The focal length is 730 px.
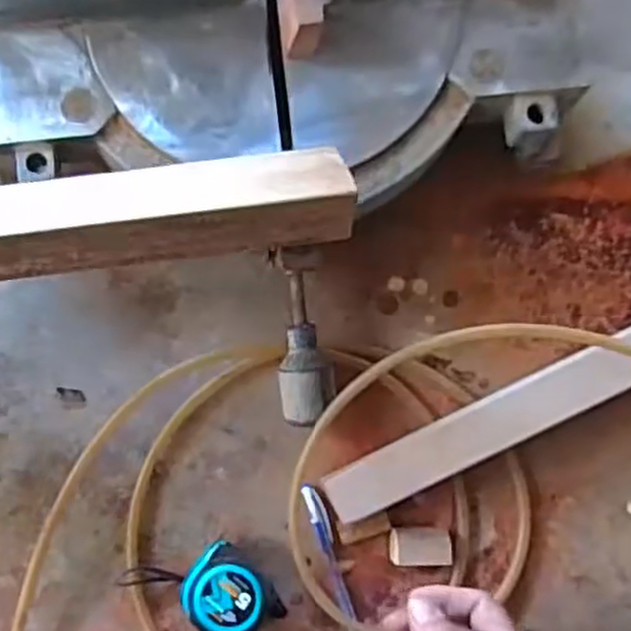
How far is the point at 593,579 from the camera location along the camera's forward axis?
0.606 meters

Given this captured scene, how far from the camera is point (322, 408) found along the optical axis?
545mm

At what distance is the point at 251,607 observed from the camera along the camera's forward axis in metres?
0.508

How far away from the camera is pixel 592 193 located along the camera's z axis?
653 mm

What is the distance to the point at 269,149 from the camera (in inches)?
21.04

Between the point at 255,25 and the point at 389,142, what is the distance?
0.427ft

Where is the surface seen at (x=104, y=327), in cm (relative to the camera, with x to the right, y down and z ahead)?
(-17.3, 1.1, 57.3)

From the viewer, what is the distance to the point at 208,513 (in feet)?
1.834

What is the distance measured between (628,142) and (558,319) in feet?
0.523

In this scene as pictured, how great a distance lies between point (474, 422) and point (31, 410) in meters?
0.346

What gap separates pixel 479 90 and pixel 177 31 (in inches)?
8.79

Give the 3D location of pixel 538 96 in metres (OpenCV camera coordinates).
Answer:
(0.153, -0.154, 0.576)

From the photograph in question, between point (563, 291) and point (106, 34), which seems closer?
point (106, 34)

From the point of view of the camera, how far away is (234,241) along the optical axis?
50.3 cm

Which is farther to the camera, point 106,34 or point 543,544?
point 543,544

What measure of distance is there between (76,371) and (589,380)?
393mm

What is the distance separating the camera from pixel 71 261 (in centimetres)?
49.1

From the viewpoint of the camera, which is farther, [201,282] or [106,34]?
[201,282]

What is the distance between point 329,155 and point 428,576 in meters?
0.326

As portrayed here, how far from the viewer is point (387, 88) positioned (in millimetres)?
560

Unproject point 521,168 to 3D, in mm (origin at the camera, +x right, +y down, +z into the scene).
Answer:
(160, -116, 645)
